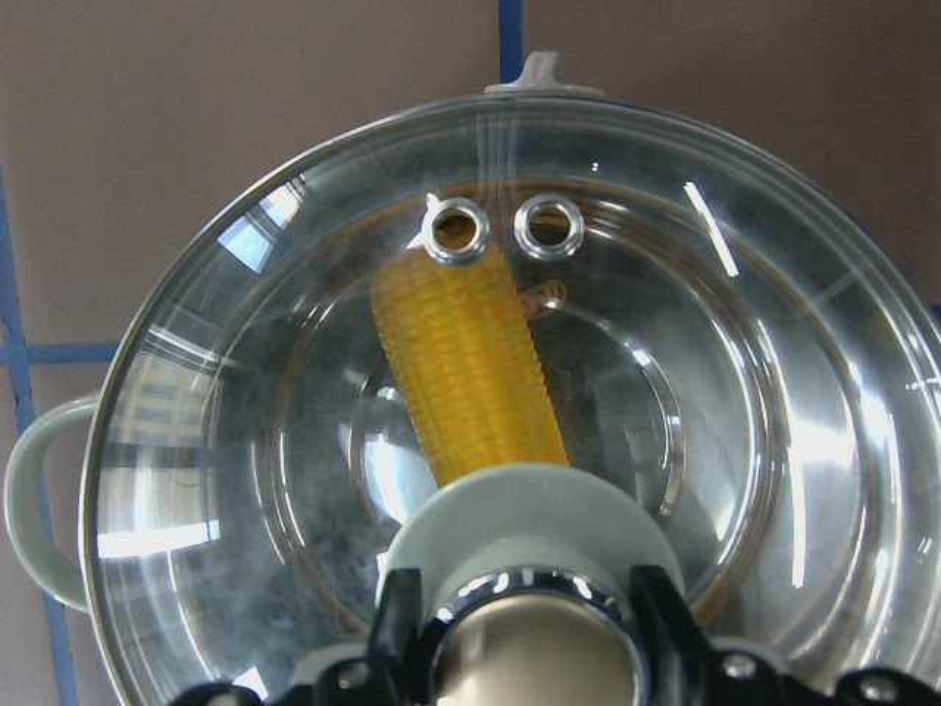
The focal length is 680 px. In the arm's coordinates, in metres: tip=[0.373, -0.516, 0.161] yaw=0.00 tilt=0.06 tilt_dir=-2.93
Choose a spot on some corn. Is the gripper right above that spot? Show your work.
Corn: pixel (452, 327)
Spot straight below the gripper: (525, 603)
Gap right in the picture ≈ -0.022 m
Gap up in the picture ≈ 0.061 m
Picture right, in the arm's axes = (cos(yaw), sin(yaw)) = (cos(0.00), sin(0.00)) = (1.000, 0.000)
Picture up, in the arm's axes = (-sin(yaw), cos(yaw)) = (0.000, 1.000)
Move = gap right * picture right + gap up * picture up = -0.022 * (1.000, 0.000) + 0.061 * (0.000, 1.000) = (-0.022, 0.061) m
Goal = tip + move = (0.373, -0.516) + (-0.022, 0.061) = (0.351, -0.455) m
Length of the move = sqrt((-0.022)^2 + 0.061^2) = 0.065 m
Lined up (within 0.02 m)? 0.065 >= 0.02, so no
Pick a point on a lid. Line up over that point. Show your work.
Lid: pixel (622, 297)
Spot straight below the gripper: (525, 603)
Gap right in the picture ≈ 0.039 m
Gap up in the picture ≈ 0.068 m
Picture right, in the arm's axes = (cos(yaw), sin(yaw)) = (cos(0.00), sin(0.00)) = (1.000, 0.000)
Picture up, in the arm's axes = (-sin(yaw), cos(yaw)) = (0.000, 1.000)
Move = gap right * picture right + gap up * picture up = 0.039 * (1.000, 0.000) + 0.068 * (0.000, 1.000) = (0.039, 0.068) m
Goal = tip + move = (0.373, -0.516) + (0.039, 0.068) = (0.412, -0.448) m
Length of the move = sqrt(0.039^2 + 0.068^2) = 0.078 m
Already lined up (within 0.02 m)? 0.078 >= 0.02, so no
